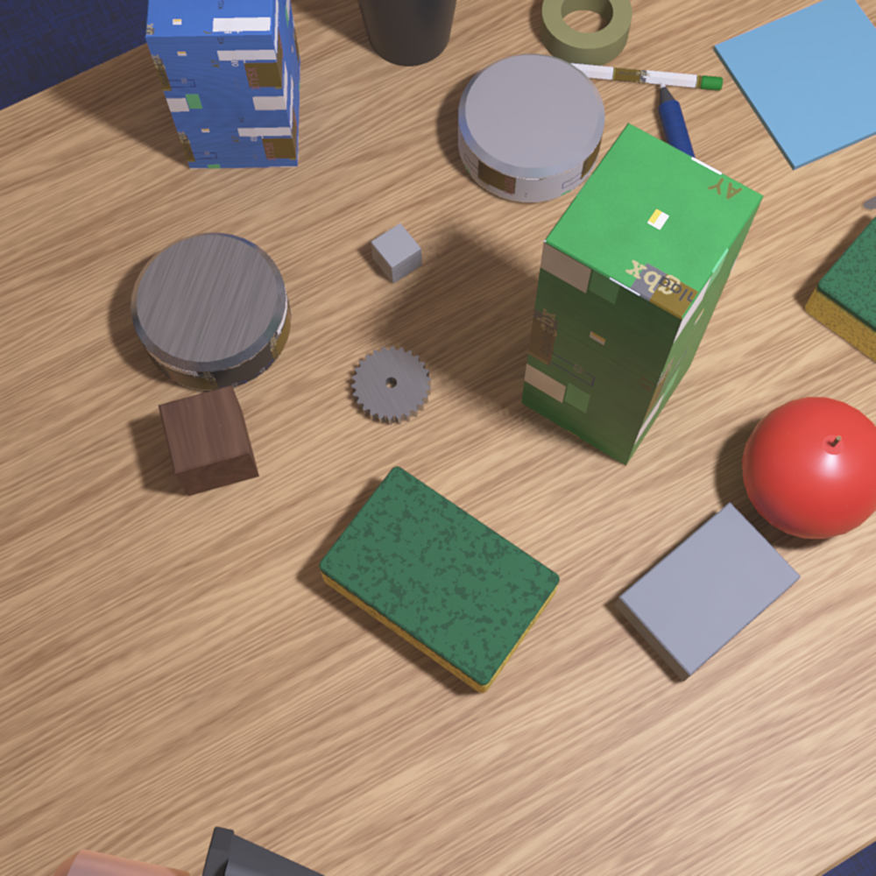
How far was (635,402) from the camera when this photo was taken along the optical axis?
63.6 cm

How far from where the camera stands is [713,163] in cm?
78.0

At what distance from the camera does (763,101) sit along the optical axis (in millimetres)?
789

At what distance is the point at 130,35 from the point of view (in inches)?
70.40

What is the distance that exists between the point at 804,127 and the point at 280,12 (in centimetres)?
31.7

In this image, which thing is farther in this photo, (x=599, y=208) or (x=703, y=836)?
(x=703, y=836)

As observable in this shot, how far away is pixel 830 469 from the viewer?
2.104 feet

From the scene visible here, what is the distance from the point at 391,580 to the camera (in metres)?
0.661

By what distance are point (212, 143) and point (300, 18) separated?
0.121 metres

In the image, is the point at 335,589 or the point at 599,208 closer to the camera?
the point at 599,208

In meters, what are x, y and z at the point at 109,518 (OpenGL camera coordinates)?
(-0.177, -0.043, -0.705)

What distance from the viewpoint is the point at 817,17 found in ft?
2.658

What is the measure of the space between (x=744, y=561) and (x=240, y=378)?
0.943 feet

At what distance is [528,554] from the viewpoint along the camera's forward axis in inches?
26.22

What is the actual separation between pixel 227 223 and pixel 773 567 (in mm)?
367

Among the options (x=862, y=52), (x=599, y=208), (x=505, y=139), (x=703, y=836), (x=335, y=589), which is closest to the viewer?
(x=599, y=208)

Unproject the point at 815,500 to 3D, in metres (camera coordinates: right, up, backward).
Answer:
(0.186, -0.031, -0.645)
